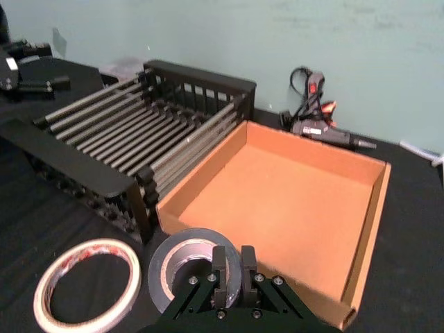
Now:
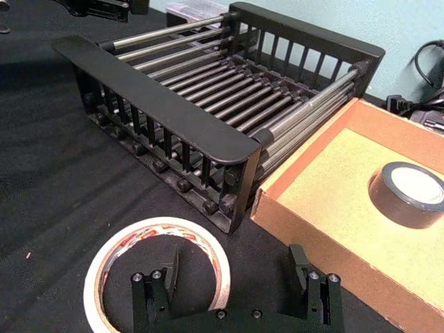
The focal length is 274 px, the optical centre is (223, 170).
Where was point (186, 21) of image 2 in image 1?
[116, 80]
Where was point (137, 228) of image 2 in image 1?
[73, 252]
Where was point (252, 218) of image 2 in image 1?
[162, 229]
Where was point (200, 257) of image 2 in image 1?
[122, 264]
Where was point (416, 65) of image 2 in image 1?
[293, 87]
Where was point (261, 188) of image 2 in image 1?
[157, 207]
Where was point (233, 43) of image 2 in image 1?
[154, 91]
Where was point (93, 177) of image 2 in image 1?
[42, 221]
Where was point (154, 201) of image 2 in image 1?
[89, 230]
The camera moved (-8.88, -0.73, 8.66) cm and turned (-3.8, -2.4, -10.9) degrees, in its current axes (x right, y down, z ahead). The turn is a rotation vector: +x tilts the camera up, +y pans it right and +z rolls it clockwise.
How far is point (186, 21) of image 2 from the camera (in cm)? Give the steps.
Match in image 1: (116, 80)
Lens distortion: small
With the camera's turn undone = (116, 80) rotated by (3.8, 2.4, 10.9) degrees = (147, 43)
Parallax in x = 147 - 186 = -39 px
Pixels from centre = 147 - 223 = -76 px
Depth = (focal length * move right - pixels from centre * move ahead) / parallax = (274 * (-8.88) - (-76) * 8.66) / (-39) = (-2433.12 - (-658.16)) / (-39) = -1774.96 / (-39) = 45.5 cm
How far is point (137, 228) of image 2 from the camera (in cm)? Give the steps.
Match in image 1: (73, 252)
Lens distortion: small
With the camera's turn undone = (73, 252) rotated by (3.8, 2.4, 10.9) degrees = (79, 204)
Parallax in x = 79 - 137 = -58 px
Pixels from centre = 79 - 223 = -144 px
Depth = (focal length * move right - pixels from centre * move ahead) / parallax = (274 * (-8.88) - (-144) * 8.66) / (-58) = (-2433.12 - (-1247.04)) / (-58) = -1186.08 / (-58) = 20.4 cm
